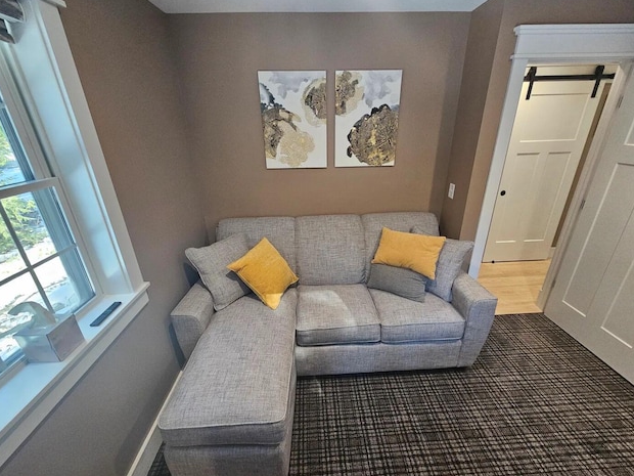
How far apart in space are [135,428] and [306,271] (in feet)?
4.50

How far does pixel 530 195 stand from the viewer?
3063 mm

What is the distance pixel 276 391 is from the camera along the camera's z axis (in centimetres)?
125

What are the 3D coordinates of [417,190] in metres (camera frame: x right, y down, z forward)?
(0.93, -0.44, 2.49)

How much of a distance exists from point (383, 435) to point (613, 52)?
9.18 ft

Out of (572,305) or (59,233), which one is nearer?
(59,233)

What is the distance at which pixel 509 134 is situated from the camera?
1.95 metres

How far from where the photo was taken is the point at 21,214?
3.30 feet

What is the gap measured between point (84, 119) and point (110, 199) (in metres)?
0.34

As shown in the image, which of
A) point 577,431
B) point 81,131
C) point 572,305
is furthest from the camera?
point 572,305

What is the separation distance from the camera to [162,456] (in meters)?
1.46

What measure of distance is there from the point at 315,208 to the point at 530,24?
6.25 feet

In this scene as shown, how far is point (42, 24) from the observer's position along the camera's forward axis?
37.9 inches

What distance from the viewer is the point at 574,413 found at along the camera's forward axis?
1.60 meters

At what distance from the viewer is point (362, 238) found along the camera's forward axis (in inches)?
88.1

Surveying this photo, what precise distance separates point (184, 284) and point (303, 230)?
3.24 feet

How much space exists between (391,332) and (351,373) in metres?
0.43

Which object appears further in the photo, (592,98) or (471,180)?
(592,98)

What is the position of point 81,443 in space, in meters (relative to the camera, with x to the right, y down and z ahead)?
(-0.92, 0.80, 1.03)

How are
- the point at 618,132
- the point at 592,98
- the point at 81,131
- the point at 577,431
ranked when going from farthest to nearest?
the point at 592,98, the point at 618,132, the point at 577,431, the point at 81,131

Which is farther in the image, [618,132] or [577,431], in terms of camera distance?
[618,132]

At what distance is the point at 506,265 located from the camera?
3.25 metres

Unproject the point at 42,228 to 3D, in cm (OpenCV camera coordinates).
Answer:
(-111, -4, 108)
